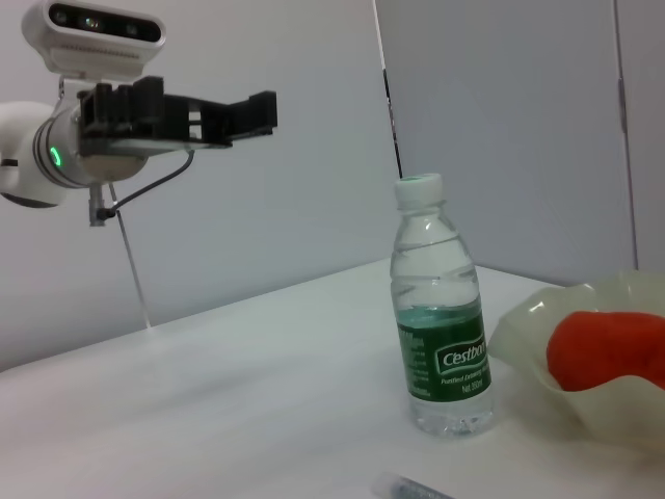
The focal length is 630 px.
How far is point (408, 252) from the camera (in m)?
0.416
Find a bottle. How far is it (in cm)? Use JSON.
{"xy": [434, 290], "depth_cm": 40.8}
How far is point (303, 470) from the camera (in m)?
0.426
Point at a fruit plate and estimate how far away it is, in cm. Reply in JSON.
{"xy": [621, 411], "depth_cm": 36.1}
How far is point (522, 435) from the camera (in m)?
0.421
